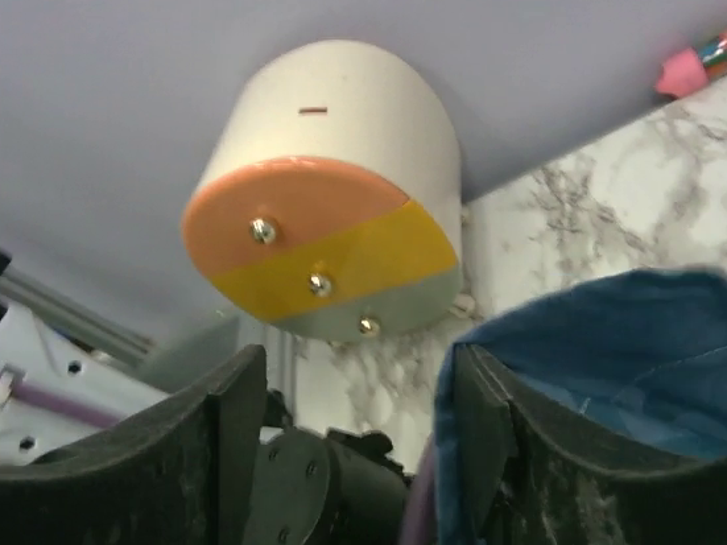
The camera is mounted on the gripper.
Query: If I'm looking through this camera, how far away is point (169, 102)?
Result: 53.6 centimeters
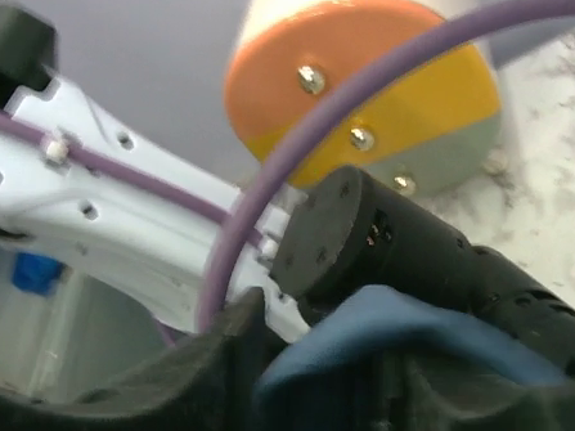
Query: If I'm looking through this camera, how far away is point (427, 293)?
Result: 18.4 centimeters
